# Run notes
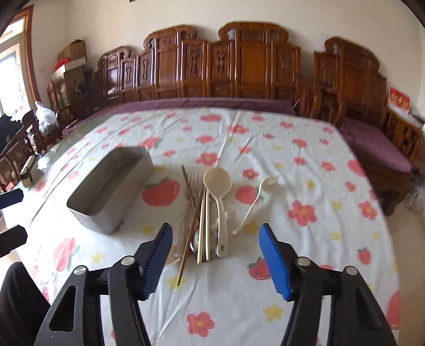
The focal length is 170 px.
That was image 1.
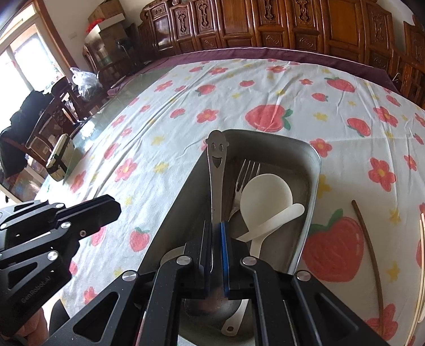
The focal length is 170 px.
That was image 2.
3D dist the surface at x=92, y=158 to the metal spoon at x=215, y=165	40.1 centimeters.
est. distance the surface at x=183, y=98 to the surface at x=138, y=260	35.8 centimeters.
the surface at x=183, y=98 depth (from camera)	39.6 centimeters.
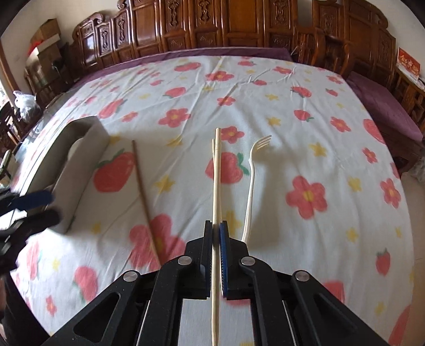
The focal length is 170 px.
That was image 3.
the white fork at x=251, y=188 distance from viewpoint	19.4 centimeters.
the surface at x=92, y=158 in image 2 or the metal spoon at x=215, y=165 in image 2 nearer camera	The metal spoon at x=215, y=165 in image 2.
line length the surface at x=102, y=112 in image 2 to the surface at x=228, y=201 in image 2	67.4 centimeters.
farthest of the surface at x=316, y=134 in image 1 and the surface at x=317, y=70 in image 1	The surface at x=317, y=70 in image 1.
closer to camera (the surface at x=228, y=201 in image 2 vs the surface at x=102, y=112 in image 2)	The surface at x=228, y=201 in image 2.
